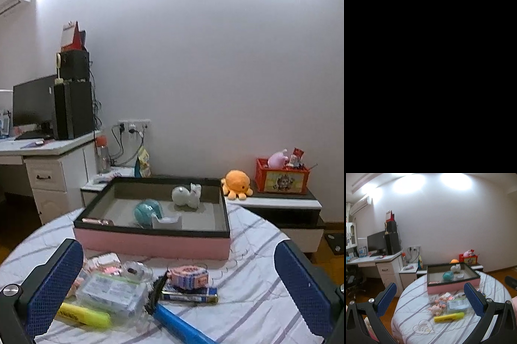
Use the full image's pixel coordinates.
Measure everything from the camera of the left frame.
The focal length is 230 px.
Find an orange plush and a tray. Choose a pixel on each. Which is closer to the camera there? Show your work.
Orange plush: at (236, 184), depth ≈ 125.4 cm
Tray: at (152, 242), depth ≈ 36.9 cm
Comparison: 36.9 < 125.4
Closer: tray
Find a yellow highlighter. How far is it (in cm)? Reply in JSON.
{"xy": [85, 316], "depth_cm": 23.1}
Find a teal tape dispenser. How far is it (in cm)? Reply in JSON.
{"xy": [149, 214], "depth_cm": 44.0}
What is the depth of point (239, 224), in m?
0.467
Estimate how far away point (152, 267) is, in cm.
35.4
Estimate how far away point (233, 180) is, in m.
1.259
